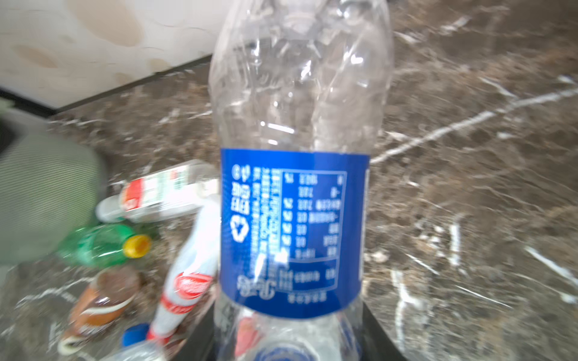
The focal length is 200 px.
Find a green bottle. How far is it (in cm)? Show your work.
Position in the image: (101, 246)
Edge pixels: (100, 225), (108, 266)
Size in the image = sqrt((108 - 100)^2 + (266 - 225)^2) = 42 px
Physical size ≈ 6.0 cm
Depth = focal length * physical size / size in the image = 200 * 6.0 / 42 = 28.6 cm
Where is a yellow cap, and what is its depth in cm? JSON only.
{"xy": [137, 245], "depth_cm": 29.5}
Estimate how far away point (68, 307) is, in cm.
37.5
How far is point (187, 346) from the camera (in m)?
0.06
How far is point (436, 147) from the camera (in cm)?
22.4
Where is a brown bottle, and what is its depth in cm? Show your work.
Position in the image: (109, 294)
Edge pixels: (79, 297), (111, 322)
Size in the image = sqrt((111 - 79)^2 + (322 - 297)^2) = 41 px
Physical size ≈ 5.4 cm
Depth = focal length * physical size / size in the image = 200 * 5.4 / 41 = 26.3 cm
